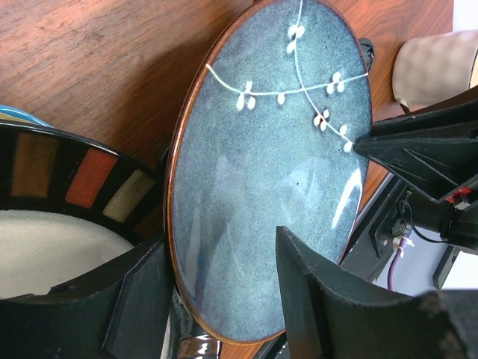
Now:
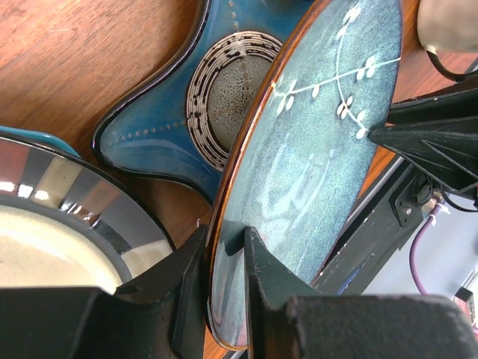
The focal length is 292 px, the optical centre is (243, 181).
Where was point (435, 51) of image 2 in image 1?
[406, 104]
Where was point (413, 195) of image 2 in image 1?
[388, 228]
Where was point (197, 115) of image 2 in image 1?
hidden
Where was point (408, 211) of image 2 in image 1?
[385, 242]
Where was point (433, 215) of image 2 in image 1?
[401, 248]
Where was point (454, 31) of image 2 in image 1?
[422, 90]
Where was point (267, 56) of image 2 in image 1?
hidden
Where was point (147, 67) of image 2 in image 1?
hidden
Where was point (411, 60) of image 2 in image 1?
[387, 110]
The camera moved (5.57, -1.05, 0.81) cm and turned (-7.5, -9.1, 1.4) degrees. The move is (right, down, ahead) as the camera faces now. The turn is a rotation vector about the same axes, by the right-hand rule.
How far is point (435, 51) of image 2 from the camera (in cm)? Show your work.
In image 1: (406, 104)
Lens distortion: small
With the camera's turn undone = (406, 104) rotated by (7.5, 9.1, -1.4) degrees = (481, 44)
Disparity in x = 481 − 435 = 46 px
Pixels from centre = 481 − 243 = 238 px
Depth = (focal length × move right − pixels from centre × move ahead) ÷ disparity = (292 × 5.57 − 238 × 0.81) ÷ 46 = (1626.44 − 192.78) ÷ 46 = 1433.66 ÷ 46 = 31.2 cm
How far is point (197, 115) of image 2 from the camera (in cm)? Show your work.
In image 1: hidden, so can't triangulate
Depth ≈ 19.8 cm
